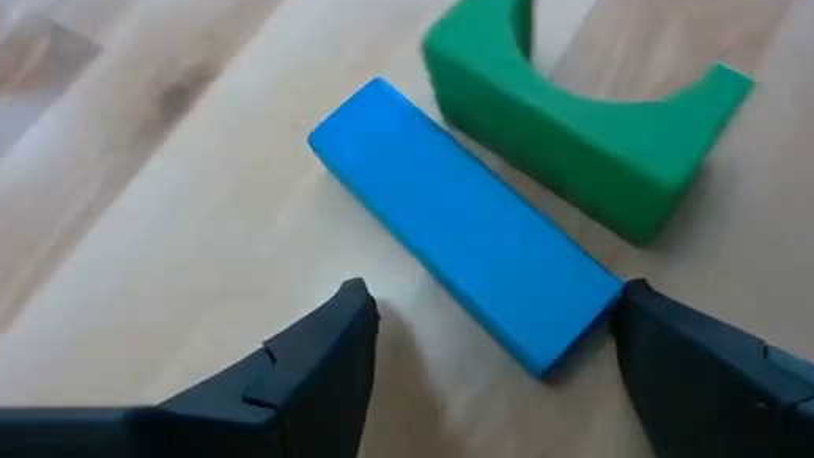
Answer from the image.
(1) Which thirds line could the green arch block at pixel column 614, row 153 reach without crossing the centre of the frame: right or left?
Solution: right
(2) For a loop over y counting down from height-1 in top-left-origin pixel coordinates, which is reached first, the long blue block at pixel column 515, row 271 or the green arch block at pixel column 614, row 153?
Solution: the long blue block
